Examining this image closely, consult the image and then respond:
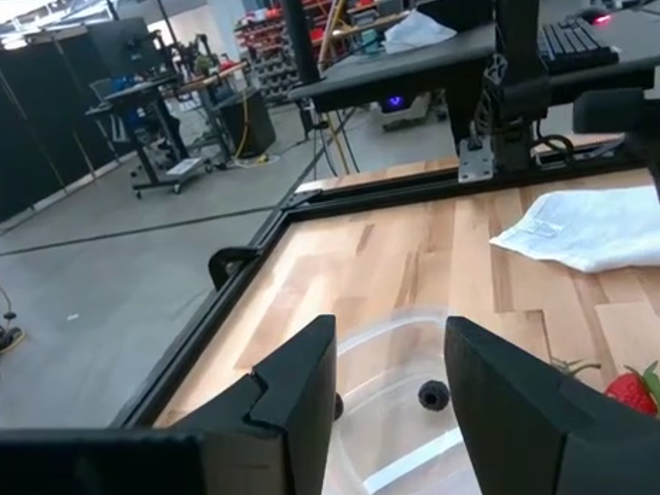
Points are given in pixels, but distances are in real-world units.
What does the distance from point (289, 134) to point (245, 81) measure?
0.61 m

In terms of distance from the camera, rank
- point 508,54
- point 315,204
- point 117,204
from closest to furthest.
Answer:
1. point 508,54
2. point 315,204
3. point 117,204

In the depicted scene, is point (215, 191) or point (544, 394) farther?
point (215, 191)

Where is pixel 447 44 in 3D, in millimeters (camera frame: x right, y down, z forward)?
(259, -447, 1007)

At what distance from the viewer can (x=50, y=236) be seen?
3995 millimetres

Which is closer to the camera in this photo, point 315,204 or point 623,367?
point 623,367

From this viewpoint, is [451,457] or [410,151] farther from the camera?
[410,151]

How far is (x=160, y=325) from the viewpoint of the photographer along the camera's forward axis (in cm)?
217.4

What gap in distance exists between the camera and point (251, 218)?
3037 millimetres

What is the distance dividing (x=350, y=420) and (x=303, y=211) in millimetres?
445

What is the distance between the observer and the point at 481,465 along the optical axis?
8.2 centimetres

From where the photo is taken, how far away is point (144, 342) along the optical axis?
207.2cm

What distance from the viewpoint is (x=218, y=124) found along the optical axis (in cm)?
400.9

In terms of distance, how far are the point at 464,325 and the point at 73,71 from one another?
5.48 meters

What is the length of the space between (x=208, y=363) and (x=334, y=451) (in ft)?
0.68

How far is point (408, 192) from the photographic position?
0.70 metres

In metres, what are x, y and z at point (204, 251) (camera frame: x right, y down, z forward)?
(-0.746, 0.022, 2.774)

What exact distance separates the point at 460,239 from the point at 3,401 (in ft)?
7.21

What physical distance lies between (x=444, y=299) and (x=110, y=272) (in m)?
2.85

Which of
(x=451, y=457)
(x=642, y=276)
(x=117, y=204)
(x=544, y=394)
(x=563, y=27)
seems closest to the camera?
(x=544, y=394)

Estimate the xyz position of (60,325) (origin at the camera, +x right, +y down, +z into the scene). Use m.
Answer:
(-1.419, 0.409, 2.467)

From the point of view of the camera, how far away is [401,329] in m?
0.46

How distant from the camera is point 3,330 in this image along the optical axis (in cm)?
251.8
